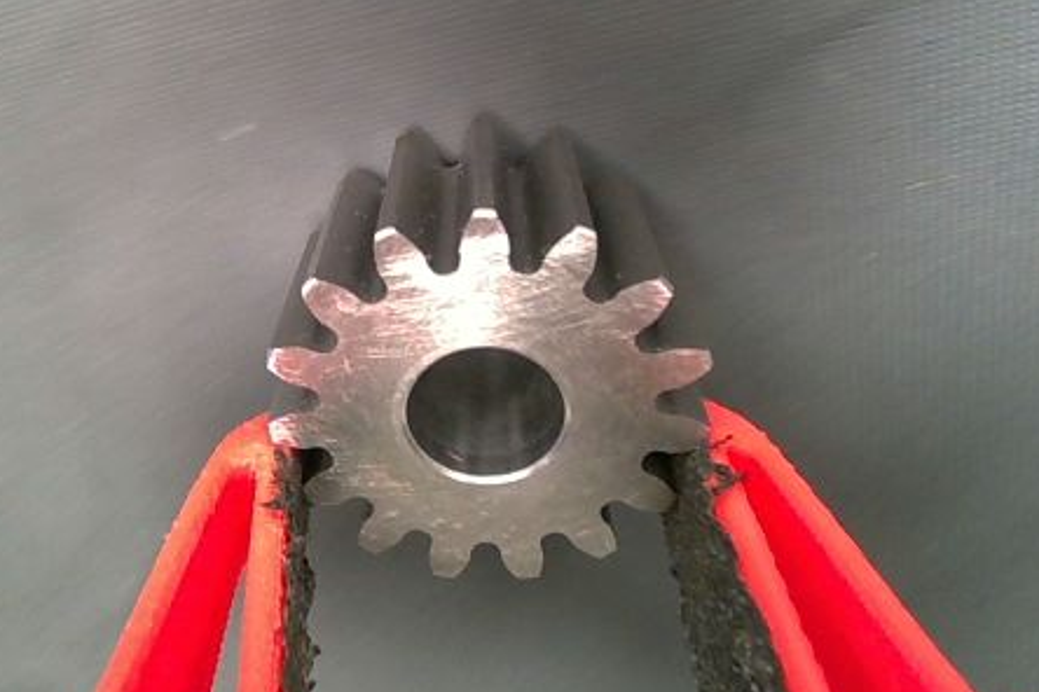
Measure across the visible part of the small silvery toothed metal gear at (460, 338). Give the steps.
True span ≈ 3.9 cm
Opposite edges: (296, 280), (700, 424)
Apparent span = √((700 - 296)² + (424 - 280)²) = 429 px
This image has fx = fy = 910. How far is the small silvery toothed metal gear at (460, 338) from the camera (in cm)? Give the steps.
Distance from the camera = focal length × true span / apparent span = 910 × 3.9 / 429 = 8.3 cm
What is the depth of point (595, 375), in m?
0.080
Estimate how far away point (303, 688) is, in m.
0.071
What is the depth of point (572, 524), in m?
0.088
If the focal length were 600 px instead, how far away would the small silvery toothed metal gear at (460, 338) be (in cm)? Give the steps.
Distance from the camera = focal length × true span / apparent span = 600 × 3.9 / 429 = 5.5 cm
